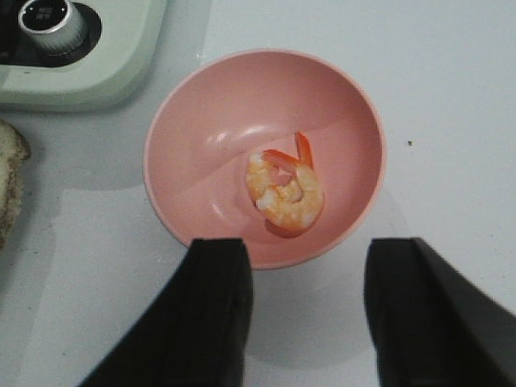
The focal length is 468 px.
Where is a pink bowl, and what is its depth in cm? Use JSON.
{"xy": [186, 135], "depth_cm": 29.3}
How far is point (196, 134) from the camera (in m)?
0.301
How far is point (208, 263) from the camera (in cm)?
9.6
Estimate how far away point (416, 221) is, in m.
0.304
